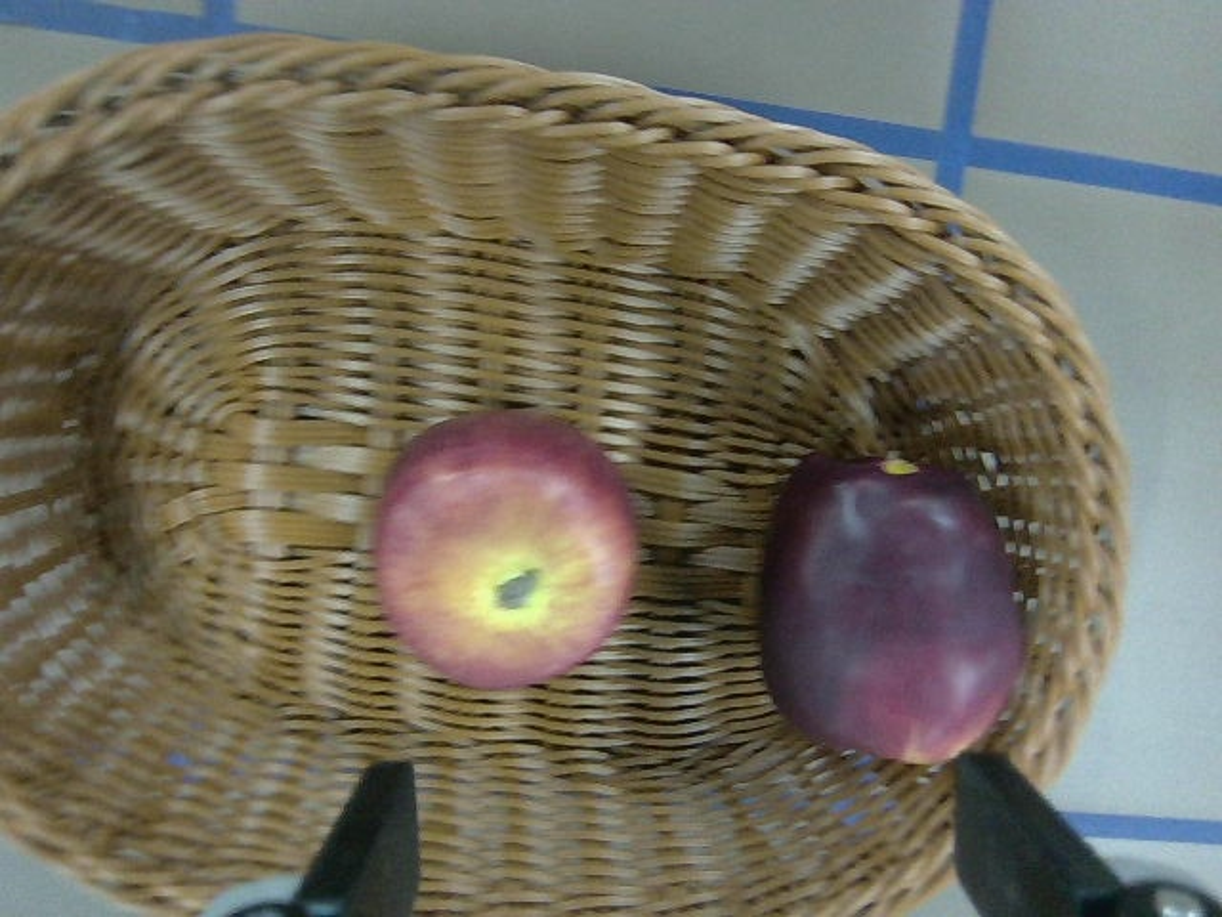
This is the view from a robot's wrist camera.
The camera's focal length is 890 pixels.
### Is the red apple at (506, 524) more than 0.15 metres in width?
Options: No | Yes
No

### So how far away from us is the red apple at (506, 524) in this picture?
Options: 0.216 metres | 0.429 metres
0.216 metres

